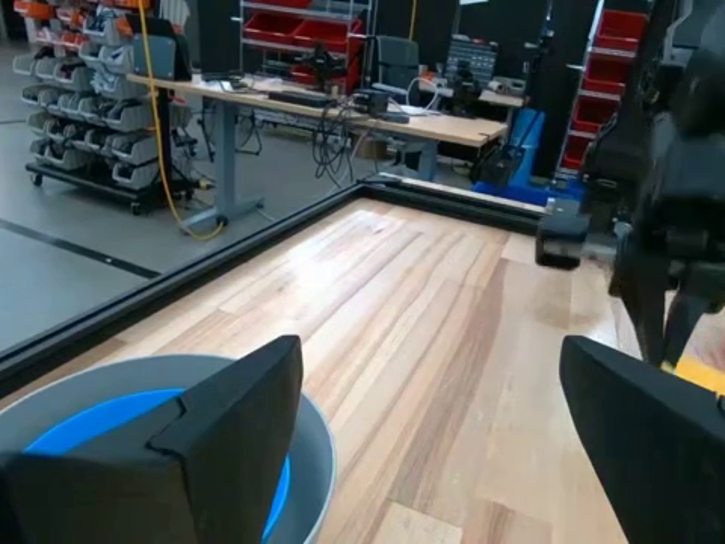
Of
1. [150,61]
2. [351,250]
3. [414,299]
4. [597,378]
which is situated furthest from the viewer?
[150,61]

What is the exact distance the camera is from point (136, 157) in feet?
9.634

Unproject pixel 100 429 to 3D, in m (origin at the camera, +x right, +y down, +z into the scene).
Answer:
(-0.121, 0.073, 0.231)

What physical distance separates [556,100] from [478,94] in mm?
1993

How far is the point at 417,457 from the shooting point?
0.993 feet

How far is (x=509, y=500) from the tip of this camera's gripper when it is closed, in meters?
0.217

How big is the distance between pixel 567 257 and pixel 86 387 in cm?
31.9

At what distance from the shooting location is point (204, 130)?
3370 mm

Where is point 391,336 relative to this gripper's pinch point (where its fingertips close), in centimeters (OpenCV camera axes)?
(1.0, 3.6, 31.8)

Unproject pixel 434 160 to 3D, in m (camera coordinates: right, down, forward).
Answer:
(0.392, -0.601, 2.641)

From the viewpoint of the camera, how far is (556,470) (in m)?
0.304

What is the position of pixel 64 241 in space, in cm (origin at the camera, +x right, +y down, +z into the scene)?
(-149.7, -15.5, 253.4)

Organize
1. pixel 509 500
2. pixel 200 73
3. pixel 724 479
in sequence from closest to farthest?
pixel 724 479, pixel 509 500, pixel 200 73

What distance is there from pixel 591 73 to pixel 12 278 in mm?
4399

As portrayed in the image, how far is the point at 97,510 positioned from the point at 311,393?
0.309m

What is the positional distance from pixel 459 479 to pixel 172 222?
9.491ft

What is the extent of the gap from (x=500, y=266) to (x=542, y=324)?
0.450ft

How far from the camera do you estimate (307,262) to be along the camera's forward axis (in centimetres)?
55.0

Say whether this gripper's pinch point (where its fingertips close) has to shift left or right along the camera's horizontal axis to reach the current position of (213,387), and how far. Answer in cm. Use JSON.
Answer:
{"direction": "left", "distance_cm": 4.0}

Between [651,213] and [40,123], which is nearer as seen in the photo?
[651,213]

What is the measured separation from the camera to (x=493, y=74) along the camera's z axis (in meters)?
4.682

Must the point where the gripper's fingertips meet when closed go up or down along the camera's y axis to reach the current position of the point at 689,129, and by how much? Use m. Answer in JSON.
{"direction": "up", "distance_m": 0.103}

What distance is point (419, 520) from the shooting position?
26.2 cm

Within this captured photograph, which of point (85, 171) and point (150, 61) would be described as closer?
point (150, 61)

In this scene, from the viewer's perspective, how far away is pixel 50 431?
217 mm

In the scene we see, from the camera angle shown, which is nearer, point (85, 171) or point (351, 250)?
point (351, 250)

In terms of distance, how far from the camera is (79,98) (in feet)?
9.709
